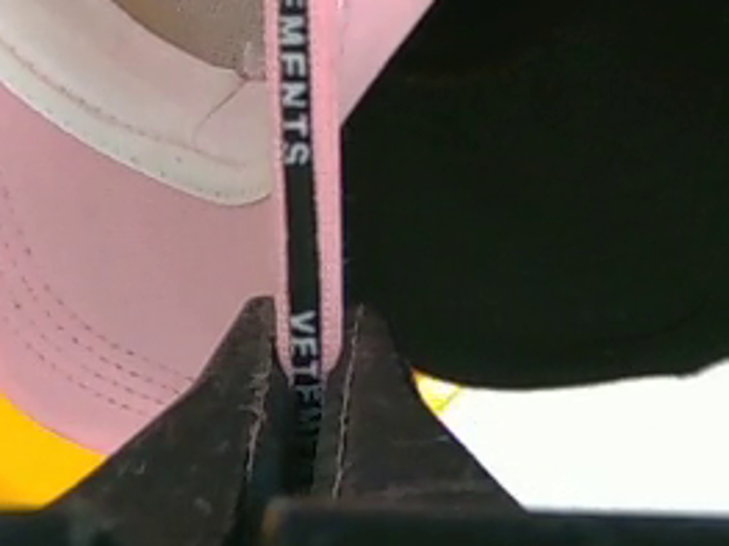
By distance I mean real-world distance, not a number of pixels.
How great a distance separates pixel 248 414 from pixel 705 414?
263 mm

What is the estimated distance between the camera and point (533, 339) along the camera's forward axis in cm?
24.6

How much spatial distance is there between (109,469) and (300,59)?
4.6 cm

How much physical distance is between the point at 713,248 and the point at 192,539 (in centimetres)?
14.8

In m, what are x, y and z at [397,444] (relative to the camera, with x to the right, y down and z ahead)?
(0.003, 0.015, 0.095)

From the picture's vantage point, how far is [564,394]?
0.336 meters

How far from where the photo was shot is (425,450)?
0.306 feet

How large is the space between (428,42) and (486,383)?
80mm

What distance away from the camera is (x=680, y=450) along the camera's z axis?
340 millimetres

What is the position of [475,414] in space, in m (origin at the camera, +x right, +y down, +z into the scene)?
(0.034, 0.043, 0.339)

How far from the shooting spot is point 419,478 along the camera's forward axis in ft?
0.287

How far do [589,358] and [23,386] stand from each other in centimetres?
12.5

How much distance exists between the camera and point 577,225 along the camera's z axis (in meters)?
0.224

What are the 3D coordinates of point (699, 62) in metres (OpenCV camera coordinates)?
(0.056, -0.035, 0.180)

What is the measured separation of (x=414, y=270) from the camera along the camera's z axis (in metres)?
0.259

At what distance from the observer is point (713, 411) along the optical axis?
1.101 ft

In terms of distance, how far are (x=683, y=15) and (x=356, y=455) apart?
11.7cm

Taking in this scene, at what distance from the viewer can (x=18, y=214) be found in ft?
0.738
